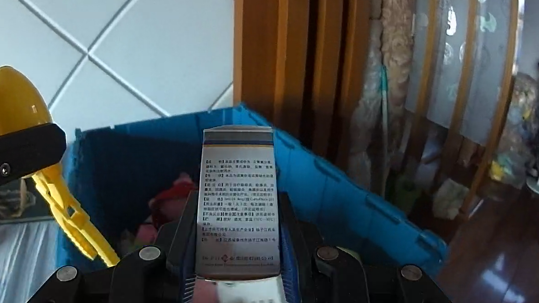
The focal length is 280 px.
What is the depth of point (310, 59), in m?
0.881
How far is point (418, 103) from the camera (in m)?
1.196
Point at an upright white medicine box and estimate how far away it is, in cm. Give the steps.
Pixel: (238, 202)
Opposite edges: (198, 202), (278, 202)
Size in pixels = 278 − 198 = 80 px
True size ≈ 2.9 cm
Depth = focal length × true size / size in pixels = 280 × 2.9 / 80 = 10.2 cm
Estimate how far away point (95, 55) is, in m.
0.704
